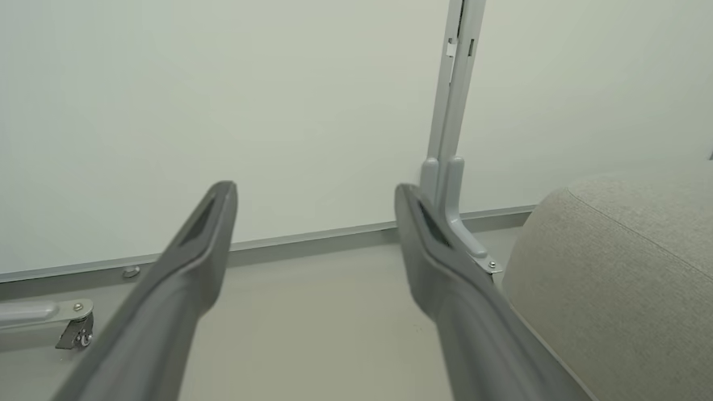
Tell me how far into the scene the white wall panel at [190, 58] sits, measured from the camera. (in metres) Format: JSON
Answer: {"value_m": 0.623}
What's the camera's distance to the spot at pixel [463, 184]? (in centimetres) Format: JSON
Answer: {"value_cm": 98.1}
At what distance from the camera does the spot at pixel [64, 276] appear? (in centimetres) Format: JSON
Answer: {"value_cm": 73.2}
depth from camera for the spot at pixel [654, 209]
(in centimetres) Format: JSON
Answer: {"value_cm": 53.6}
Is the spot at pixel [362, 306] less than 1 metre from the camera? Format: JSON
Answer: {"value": true}
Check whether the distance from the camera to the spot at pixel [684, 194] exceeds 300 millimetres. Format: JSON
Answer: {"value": true}
